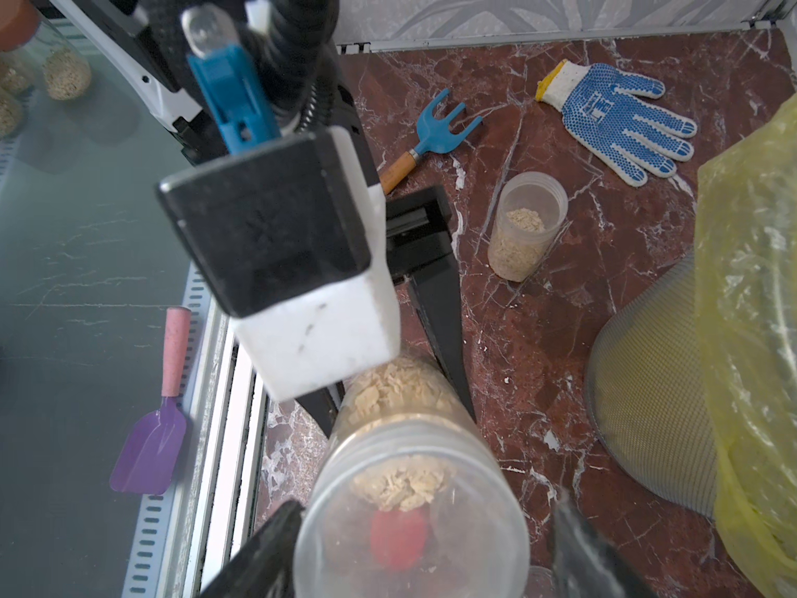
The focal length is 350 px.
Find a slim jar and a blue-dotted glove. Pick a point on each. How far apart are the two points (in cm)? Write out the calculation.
Slim jar: at (8, 24), depth ≈ 47.9 cm
Blue-dotted glove: at (629, 131), depth ≈ 48.3 cm
Difference in the image plane ≈ 86.1 cm
Depth difference = 48.3 − 47.9 = 0.4 cm
Straight-line distance = √(difference in the image plane² + depth difference²) = √(86.1² + 0.4²) = 86.1 cm
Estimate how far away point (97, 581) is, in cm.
39.5
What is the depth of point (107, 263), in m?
0.496
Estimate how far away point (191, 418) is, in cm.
43.4
